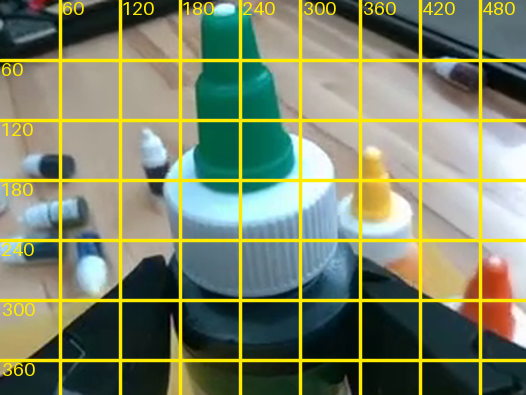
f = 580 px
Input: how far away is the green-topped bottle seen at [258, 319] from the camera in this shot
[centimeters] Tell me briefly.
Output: Looks like 9 cm.
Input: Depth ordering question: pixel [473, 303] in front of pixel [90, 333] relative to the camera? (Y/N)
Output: N
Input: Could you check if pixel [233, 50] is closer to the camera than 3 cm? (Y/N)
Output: N
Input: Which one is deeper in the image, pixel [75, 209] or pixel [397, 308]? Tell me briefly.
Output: Pixel [75, 209], I'd say.
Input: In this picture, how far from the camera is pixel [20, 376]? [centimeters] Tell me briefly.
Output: 6 cm or so.
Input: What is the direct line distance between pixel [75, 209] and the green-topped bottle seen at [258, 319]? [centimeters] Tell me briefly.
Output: About 31 cm, straight-line.
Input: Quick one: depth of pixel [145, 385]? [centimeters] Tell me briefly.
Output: Depth: 7 cm.
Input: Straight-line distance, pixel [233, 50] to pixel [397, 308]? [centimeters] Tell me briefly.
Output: It's about 4 cm.
